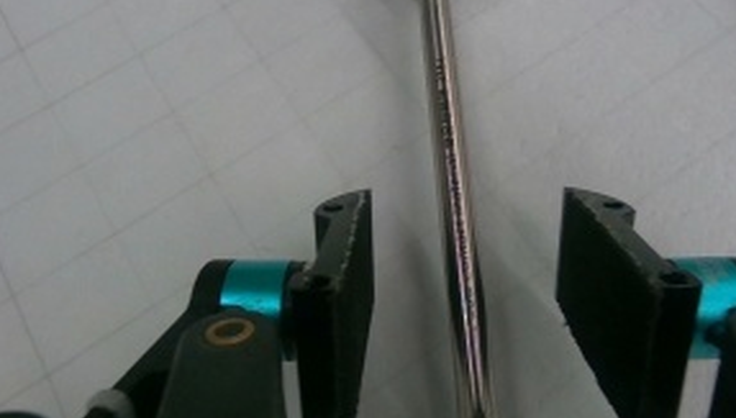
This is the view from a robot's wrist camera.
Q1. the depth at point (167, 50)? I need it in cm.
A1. 13.9 centimetres

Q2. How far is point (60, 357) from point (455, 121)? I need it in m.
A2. 0.092 metres

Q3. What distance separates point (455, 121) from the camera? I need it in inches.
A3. 4.2 inches

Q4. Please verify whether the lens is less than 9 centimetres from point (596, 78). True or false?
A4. false

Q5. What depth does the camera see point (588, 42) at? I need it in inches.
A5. 5.0 inches

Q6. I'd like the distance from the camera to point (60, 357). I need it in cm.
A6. 11.6 centimetres

